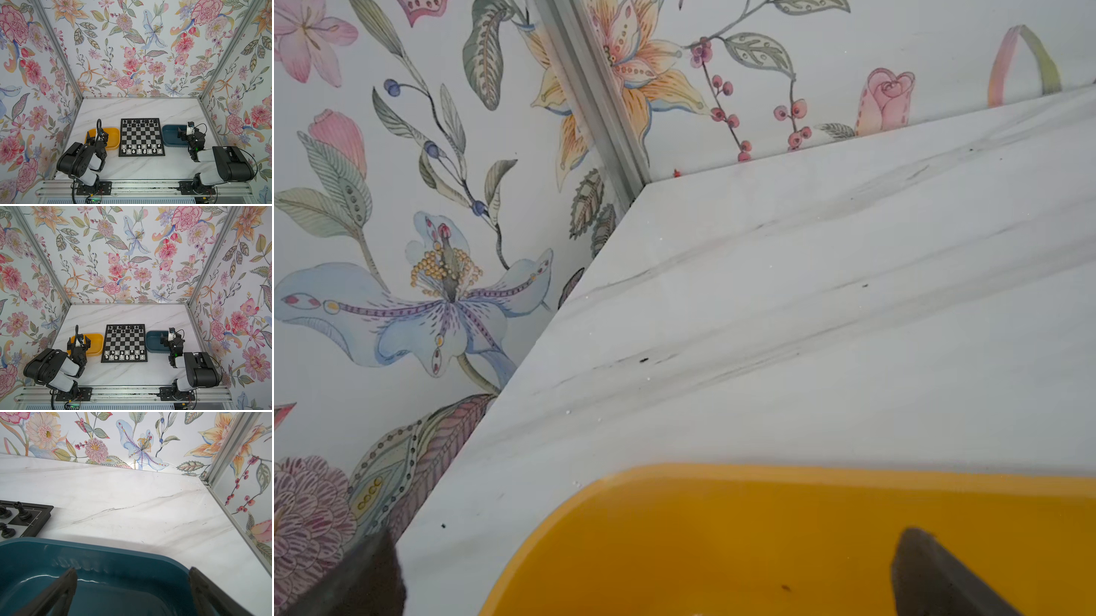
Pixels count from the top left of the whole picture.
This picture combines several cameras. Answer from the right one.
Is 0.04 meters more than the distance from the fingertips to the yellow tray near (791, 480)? No.
